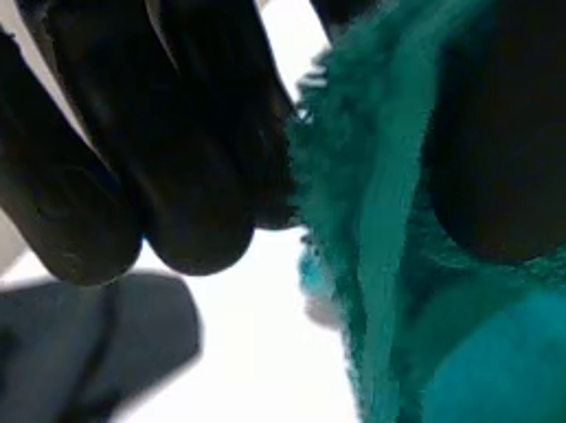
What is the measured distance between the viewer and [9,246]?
2.064 feet

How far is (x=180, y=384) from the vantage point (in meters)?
0.343

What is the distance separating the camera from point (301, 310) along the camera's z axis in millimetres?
331

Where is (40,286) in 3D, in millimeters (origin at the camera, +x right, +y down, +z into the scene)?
(-111, 35, 394)

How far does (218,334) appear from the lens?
0.355m

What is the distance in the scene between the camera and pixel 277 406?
0.961 feet

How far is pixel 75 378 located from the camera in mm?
339

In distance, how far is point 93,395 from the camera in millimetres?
342

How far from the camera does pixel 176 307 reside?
1.195 ft

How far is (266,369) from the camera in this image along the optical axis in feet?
1.032
